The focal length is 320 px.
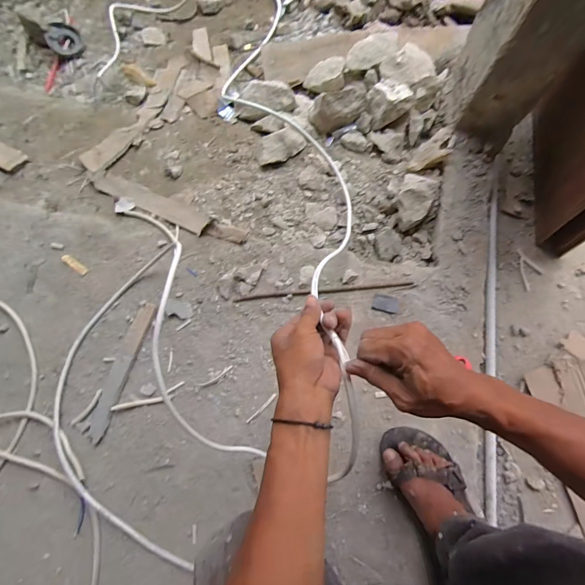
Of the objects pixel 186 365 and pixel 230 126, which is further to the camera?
pixel 230 126

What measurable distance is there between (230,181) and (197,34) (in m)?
0.516

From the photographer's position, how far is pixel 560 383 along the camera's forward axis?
639 mm

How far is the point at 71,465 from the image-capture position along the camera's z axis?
0.565 m

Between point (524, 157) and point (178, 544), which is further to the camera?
point (524, 157)

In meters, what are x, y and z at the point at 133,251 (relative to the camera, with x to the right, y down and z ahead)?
(-0.333, -0.086, 0.678)

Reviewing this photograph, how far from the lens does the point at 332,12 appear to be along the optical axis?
2.962ft

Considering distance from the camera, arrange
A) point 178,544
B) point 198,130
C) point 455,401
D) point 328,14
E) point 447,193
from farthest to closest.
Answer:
point 328,14, point 198,130, point 447,193, point 178,544, point 455,401

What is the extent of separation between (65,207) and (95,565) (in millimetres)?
688

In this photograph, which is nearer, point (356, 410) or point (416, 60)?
point (356, 410)

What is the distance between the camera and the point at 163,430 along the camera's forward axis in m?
0.593

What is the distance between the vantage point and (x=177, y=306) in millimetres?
645

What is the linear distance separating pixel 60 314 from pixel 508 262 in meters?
0.963

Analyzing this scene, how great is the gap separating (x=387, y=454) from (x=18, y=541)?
64.6 centimetres

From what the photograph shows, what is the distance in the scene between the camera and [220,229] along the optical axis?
0.679 meters

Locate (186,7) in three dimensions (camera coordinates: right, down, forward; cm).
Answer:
(-30.0, -81.0, 91.9)

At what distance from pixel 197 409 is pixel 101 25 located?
1090mm

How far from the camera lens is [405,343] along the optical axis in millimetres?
310

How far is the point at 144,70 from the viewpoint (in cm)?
87.5

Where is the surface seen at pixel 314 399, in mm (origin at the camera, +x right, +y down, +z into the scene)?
(22, 109, 331)

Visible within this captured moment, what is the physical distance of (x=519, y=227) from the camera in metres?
0.758

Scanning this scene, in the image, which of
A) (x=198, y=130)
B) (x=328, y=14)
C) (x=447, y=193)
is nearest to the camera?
(x=447, y=193)

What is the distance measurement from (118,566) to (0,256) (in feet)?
2.103
